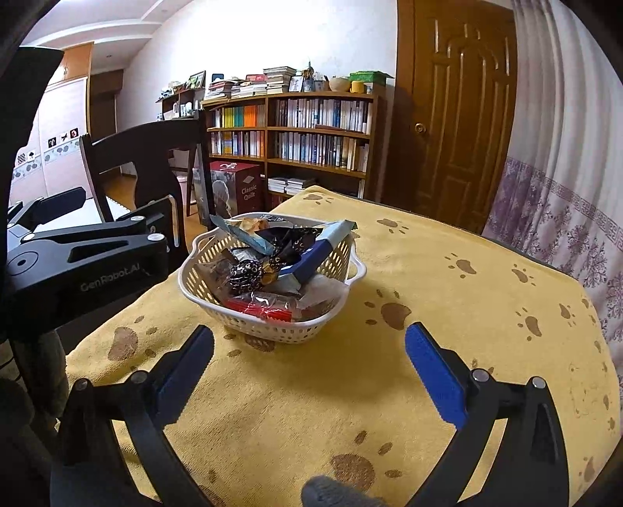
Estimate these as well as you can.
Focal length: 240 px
Along the viewing direction, how far away is the bookshelf at pixel 296,133, in m? Just the number.
=> 1.588
Along the viewing direction, how far away is the spot at 446,147, in m? Just the number.
=> 1.270
Along the viewing direction, how far away is the spot at 255,433, in m? Just the number.
=> 0.158
Along the viewing direction, how far away is the spot at 423,254, in m? Just the number.
=> 0.381
Along the viewing direction, how far away is the yellow paw-print cloth at pixel 448,312, in m? Just the number.
=> 0.278
Along the viewing direction, how far away is the blue-and-white packet at pixel 317,254, in m? Just the number.
=> 0.223
Need to know the nearer one: the brown door at pixel 460,117 or the spot at 216,442.
=> spot at 216,442
quick q: the red box at pixel 234,195 under 1 m from the cam?
=> nope
